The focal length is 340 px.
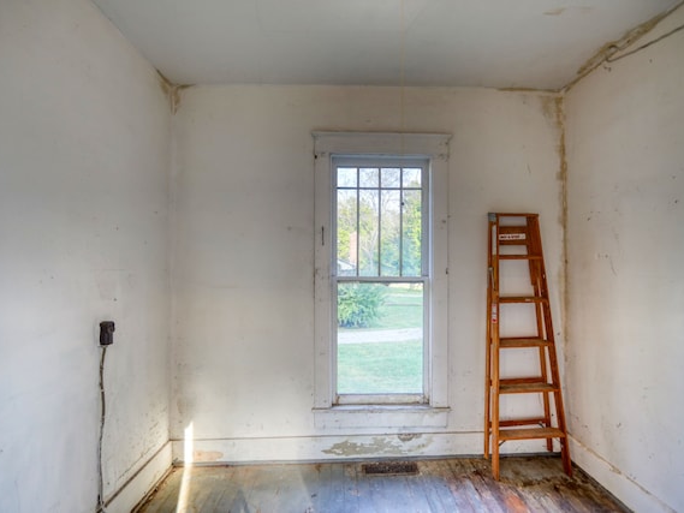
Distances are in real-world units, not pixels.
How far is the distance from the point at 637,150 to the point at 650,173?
16cm

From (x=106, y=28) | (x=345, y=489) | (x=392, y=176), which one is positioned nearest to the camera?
(x=106, y=28)

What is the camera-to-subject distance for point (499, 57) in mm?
1979

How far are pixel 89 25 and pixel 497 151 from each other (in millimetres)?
2405

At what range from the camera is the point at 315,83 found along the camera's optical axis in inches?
90.6

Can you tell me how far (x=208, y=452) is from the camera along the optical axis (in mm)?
2279

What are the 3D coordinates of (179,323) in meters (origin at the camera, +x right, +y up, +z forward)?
(-1.10, -0.46, 2.32)

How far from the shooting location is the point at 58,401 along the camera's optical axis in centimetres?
142

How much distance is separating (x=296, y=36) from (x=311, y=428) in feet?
7.85

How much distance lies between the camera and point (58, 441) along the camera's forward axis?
56.2 inches

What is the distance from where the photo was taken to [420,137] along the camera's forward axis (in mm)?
2317

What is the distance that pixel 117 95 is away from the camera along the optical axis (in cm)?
180

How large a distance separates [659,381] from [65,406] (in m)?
2.77

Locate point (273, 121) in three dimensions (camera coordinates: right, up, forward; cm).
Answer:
(-47, 93, 233)

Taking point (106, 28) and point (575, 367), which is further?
point (575, 367)

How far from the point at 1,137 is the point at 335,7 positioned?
1.44 m

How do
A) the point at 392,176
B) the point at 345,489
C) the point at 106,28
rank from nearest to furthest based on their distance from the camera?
1. the point at 106,28
2. the point at 345,489
3. the point at 392,176

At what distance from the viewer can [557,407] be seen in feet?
7.16

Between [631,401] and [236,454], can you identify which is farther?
[236,454]

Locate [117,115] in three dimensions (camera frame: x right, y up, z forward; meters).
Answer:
(-1.18, 0.74, 1.80)

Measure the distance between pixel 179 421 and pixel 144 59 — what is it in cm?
230

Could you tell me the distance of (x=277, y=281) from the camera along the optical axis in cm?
233
